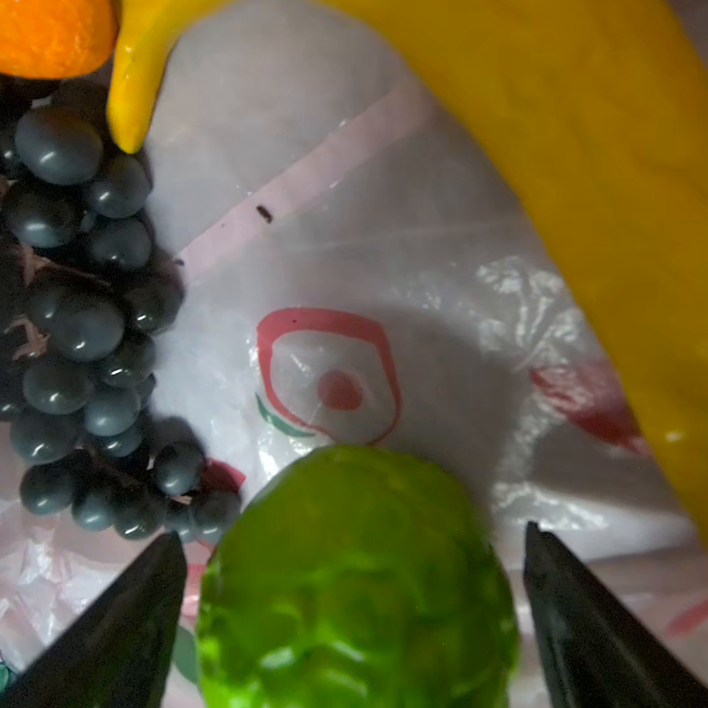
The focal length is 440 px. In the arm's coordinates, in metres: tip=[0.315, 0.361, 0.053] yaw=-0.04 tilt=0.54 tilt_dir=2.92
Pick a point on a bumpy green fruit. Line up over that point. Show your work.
Bumpy green fruit: pixel (355, 610)
Spot straight below the gripper: (346, 555)
Error right in the image ~ 0.007 m
Error up in the image ~ 0.001 m
Image right, in the arm's axes = (cos(yaw), sin(yaw)) = (cos(-0.04), sin(-0.04)) = (0.999, -0.040)
Image up, in the arm's axes = (-sin(yaw), cos(yaw)) = (0.040, 0.999)
Move = error right * image right + error up * image up = 0.007 * (0.999, -0.040) + 0.001 * (0.040, 0.999) = (0.007, 0.001) m
Target = tip + move = (0.315, 0.361) + (0.007, 0.001) = (0.322, 0.362) m
Length of the move = sqrt(0.007**2 + 0.001**2) = 0.007 m
Lined up already (within 0.02 m)? 0.007 < 0.02, so yes
